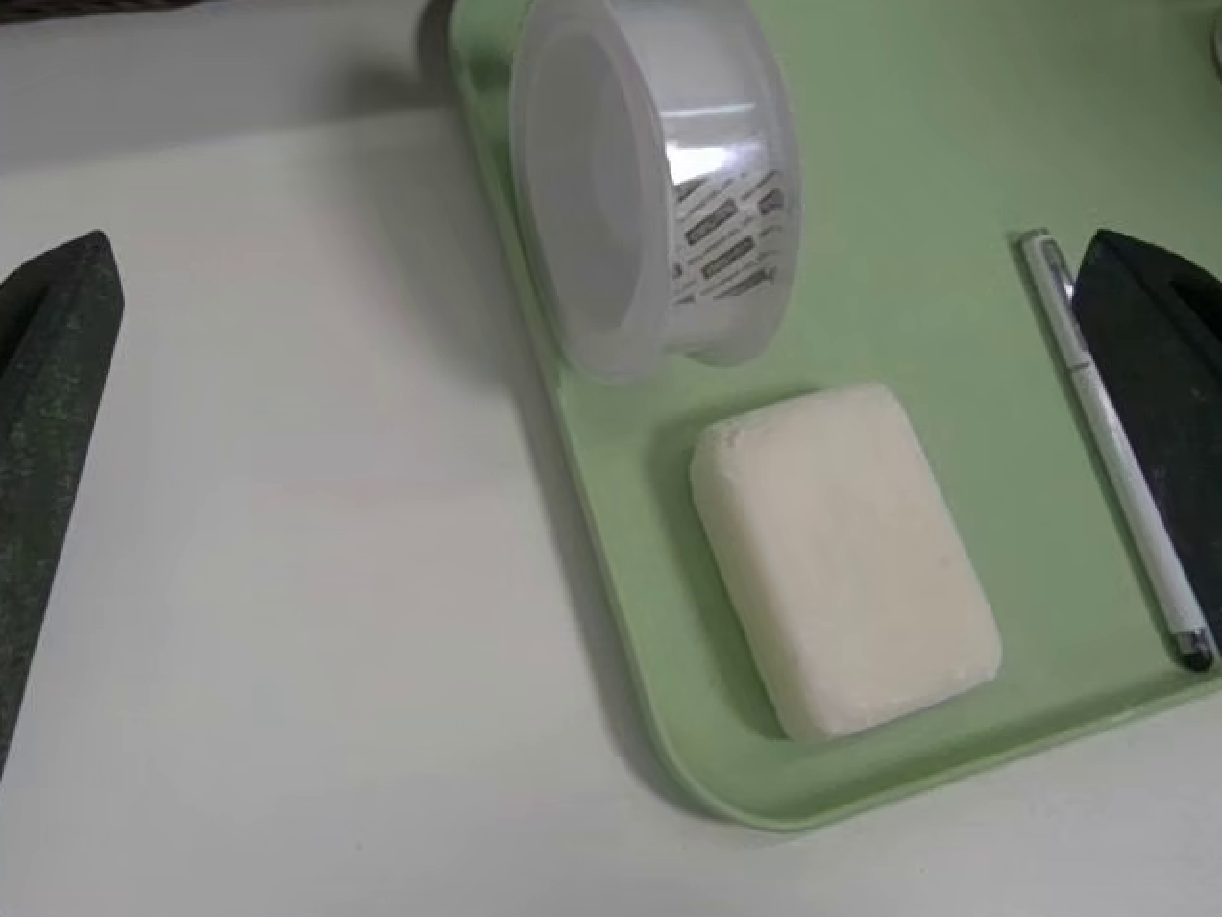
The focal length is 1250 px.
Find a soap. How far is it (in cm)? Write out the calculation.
Position in the image: (817, 496)
Endpoints: (783, 402), (903, 715)
Size in the image = √((903 - 783)² + (715 - 402)²) = 335 px
Physical size ≈ 8.3 cm
Distance from the camera = focal length · physical size / size in the image = 1250 · 8.3 / 335 = 31.0 cm
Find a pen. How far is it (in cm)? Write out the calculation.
Position in the image: (1040, 260)
Endpoints: (1031, 231), (1202, 670)
Size in the image = √((1202 - 1031)² + (670 - 231)²) = 471 px
Physical size ≈ 13.9 cm
Distance from the camera = focal length · physical size / size in the image = 1250 · 13.9 / 471 = 36.9 cm
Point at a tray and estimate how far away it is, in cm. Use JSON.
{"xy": [988, 39], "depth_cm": 43.3}
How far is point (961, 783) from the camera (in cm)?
33.4
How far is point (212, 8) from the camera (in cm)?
38.3
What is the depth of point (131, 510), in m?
0.321
